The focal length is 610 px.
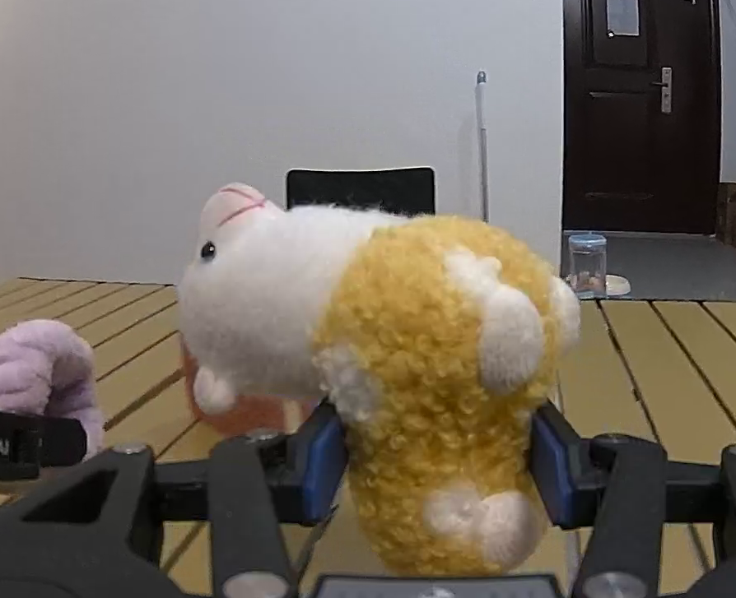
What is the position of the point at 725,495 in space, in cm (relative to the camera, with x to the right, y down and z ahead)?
(5.2, 3.0, 7.7)

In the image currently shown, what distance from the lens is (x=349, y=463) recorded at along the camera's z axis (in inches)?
5.17

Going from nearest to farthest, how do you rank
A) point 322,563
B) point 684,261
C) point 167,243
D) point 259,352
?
point 259,352 < point 322,563 < point 167,243 < point 684,261

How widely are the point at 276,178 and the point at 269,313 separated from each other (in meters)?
1.927

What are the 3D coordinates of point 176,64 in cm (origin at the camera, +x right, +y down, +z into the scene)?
(-69.7, -81.5, 199.2)

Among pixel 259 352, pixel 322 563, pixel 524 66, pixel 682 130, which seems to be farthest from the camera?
pixel 682 130

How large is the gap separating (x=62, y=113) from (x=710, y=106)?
388.8 centimetres

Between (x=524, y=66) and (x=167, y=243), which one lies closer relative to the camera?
(x=524, y=66)

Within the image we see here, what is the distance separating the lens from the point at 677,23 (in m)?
3.497

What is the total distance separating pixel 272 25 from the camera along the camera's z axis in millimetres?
1879

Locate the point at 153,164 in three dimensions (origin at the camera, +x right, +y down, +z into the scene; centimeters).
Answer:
(-79.1, -47.6, 210.9)

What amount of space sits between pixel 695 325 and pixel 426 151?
140.6cm

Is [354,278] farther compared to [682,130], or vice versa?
[682,130]

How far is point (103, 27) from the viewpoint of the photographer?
203.1 cm

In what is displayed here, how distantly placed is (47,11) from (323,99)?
1327mm

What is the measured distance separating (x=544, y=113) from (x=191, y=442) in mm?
1642

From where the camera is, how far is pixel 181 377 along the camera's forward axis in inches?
19.91

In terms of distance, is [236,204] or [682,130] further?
[682,130]

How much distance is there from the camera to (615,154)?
384.2cm

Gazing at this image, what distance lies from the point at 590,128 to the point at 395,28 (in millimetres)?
2524

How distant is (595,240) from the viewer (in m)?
1.878

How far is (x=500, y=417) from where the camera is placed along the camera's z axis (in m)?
0.121

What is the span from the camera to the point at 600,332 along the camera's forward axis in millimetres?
550
